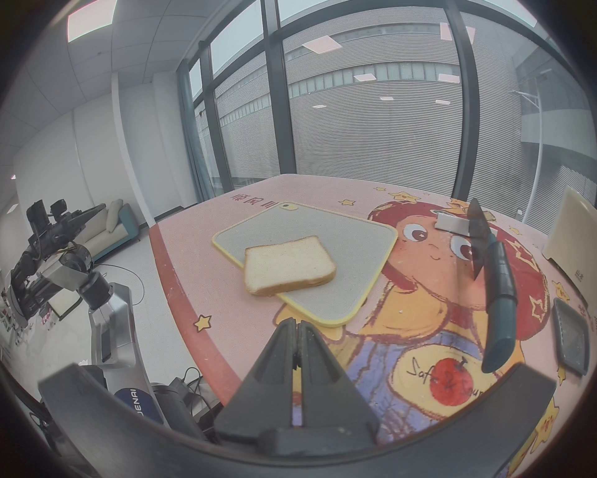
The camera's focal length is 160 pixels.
<question>Depth reading at the bread? A rough figure will do.</question>
<answer>Roughly 18 cm</answer>
<question>Give me a length estimate for the bread. A rough figure will do.</question>
<answer>Roughly 10 cm</answer>
